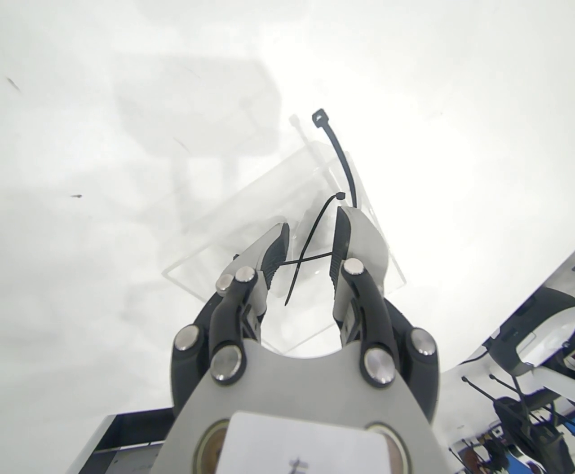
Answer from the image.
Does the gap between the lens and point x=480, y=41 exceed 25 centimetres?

no

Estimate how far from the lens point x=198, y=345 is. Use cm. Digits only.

6.4

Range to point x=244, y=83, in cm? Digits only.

9.4

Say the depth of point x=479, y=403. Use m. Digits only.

2.667

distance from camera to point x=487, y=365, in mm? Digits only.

2230

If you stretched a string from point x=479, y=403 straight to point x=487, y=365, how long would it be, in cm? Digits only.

98.0

